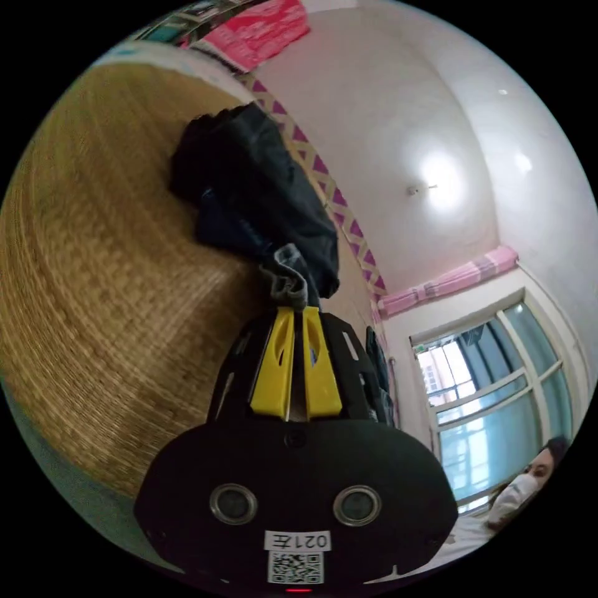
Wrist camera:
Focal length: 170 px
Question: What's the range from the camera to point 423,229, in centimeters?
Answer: I'd say 201.8 centimeters.

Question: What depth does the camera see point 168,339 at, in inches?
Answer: Its depth is about 6.0 inches.

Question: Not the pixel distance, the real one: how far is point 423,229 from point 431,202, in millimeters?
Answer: ~416 millimeters

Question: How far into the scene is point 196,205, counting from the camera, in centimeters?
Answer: 23.6 centimeters.

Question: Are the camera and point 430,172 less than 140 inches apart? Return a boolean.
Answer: True

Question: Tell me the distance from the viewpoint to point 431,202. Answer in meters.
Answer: 1.749 meters.

